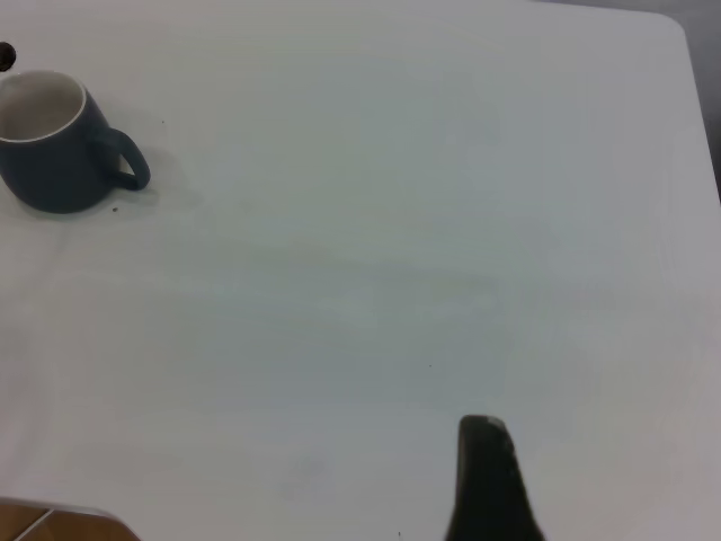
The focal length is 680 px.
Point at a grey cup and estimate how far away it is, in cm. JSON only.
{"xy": [56, 141], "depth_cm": 49.8}
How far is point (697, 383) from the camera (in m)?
0.487
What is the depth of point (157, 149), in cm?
59.2
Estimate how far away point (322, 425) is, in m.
0.469
